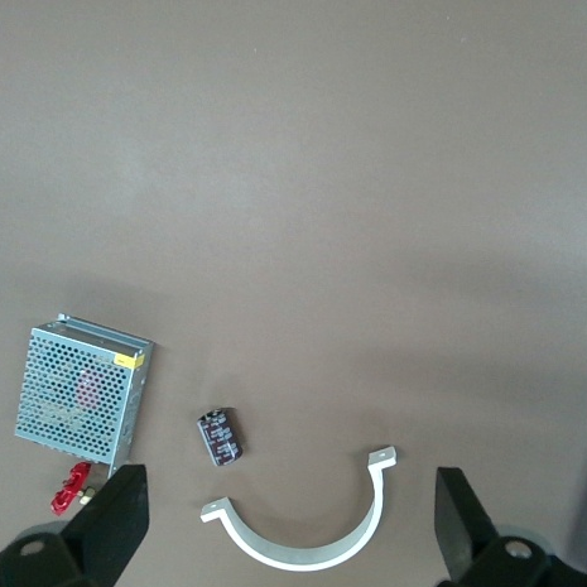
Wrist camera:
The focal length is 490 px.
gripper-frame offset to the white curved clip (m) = left 0.026, down 0.213 and forward 0.301
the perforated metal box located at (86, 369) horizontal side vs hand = left
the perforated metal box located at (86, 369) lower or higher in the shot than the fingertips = higher
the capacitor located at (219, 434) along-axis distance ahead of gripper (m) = 0.285
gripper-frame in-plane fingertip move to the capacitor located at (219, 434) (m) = left 0.086 and down 0.081
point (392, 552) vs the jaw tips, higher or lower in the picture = lower
